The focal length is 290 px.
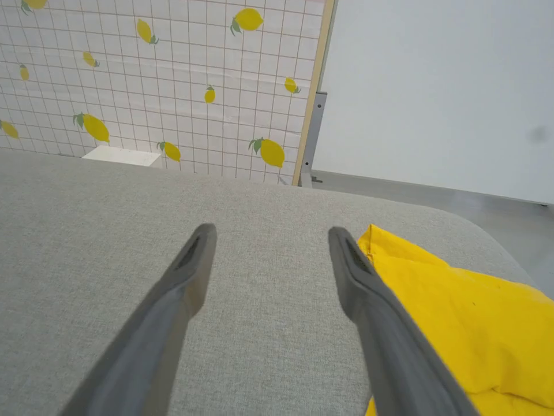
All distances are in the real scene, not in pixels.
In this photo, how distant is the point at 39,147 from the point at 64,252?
0.978 m

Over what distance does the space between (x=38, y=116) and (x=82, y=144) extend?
0.158 metres

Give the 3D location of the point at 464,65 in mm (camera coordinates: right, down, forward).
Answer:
(593, -451, 909)

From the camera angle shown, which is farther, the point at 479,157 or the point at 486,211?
the point at 486,211

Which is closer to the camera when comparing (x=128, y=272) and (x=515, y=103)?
(x=128, y=272)

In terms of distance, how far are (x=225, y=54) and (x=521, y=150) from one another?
43.00 inches

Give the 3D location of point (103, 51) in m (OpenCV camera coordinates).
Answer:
(-0.489, -0.442, 0.769)

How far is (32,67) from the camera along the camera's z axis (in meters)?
0.799

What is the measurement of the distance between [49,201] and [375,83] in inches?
37.76

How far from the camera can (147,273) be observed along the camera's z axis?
25.7 cm

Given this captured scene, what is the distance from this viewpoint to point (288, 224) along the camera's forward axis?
354 mm

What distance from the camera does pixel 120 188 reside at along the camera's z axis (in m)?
0.368

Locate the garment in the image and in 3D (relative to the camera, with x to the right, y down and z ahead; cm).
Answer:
(476, 324), at (16.2, 9.4, 23.5)

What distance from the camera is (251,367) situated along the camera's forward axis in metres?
0.205

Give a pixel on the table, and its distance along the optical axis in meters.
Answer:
[37, 231], 0.277 meters

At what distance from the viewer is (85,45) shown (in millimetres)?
761

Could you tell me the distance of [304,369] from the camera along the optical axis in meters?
0.210

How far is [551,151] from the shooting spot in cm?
105.2

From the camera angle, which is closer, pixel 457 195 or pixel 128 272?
pixel 128 272
